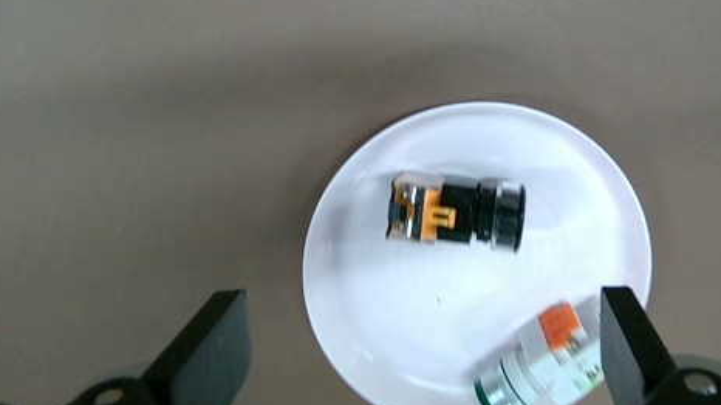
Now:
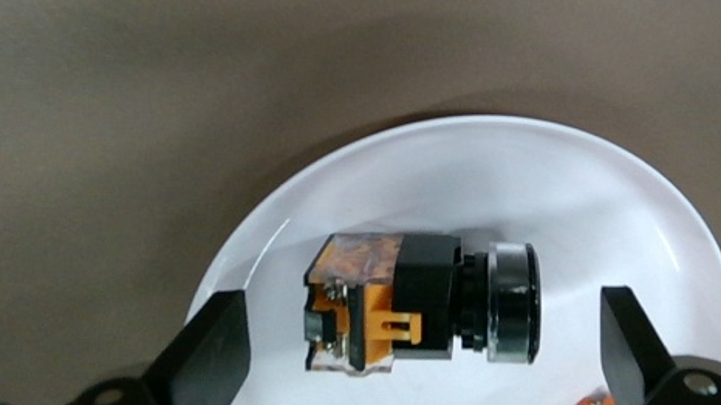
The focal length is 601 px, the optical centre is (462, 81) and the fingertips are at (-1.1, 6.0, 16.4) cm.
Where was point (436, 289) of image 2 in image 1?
[464, 200]
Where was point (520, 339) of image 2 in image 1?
[510, 236]
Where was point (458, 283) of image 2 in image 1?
[478, 200]
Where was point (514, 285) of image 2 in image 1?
[510, 204]
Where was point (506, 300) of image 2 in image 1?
[505, 212]
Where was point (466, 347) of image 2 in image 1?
[479, 239]
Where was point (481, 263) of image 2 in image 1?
[492, 192]
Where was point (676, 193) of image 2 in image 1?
[618, 170]
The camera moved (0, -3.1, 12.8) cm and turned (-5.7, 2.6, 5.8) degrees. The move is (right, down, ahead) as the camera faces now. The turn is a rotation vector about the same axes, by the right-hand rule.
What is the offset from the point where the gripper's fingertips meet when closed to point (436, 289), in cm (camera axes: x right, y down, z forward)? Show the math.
Same point in image 1: (464, 200)
Lens distortion: small
With the camera's turn undone = (464, 200) rotated by (5.7, -2.6, -5.8) degrees = (446, 140)
Shift in y = 140 - 289 = -149 px
Pixels from centre = 140 - 81 = 59 px
Depth = (focal length · move down - pixels from centre · move ahead) / shift = (601 · (-3.1) - 59 · 12.8) / (-149) = (-1863.1 - 755.2) / (-149) = -2618.3 / (-149) = 17.6 cm
Right of the camera = (x - centre x) · depth / focal length = (436 - 462) · 17.6 / 601 = -0.8 cm
Down from the camera = (y - centre y) · depth / focal length = (289 - 81) · 17.6 / 601 = 6.1 cm
Offset = (right, down, depth) - fingertips = (-0.8, 6.1, 17.6) - (-1.1, 6.0, 16.4) = (0.3, 0.1, 1.2) cm
Between the fingers? maybe
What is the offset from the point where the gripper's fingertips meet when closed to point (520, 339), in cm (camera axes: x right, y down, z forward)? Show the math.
Same point in image 1: (510, 236)
Lens distortion: small
With the camera's turn undone = (510, 236) rotated by (5.7, -2.6, -5.8) degrees = (494, 169)
Shift in y = 169 - 339 = -170 px
Pixels from centre = 169 - 81 = 88 px
Depth = (focal length · move down - pixels from centre · move ahead) / shift = (601 · (-3.1) - 88 · 12.8) / (-170) = (-1863.1 - 1126.4) / (-170) = -2989.5 / (-170) = 17.6 cm
Right of the camera = (x - centre x) · depth / focal length = (520 - 462) · 17.6 / 601 = 1.7 cm
Down from the camera = (y - centre y) · depth / focal length = (339 - 81) · 17.6 / 601 = 7.6 cm
Offset = (right, down, depth) - fingertips = (1.7, 7.6, 17.6) - (-1.1, 6.0, 16.4) = (2.8, 1.6, 1.2) cm
Between the fingers? no
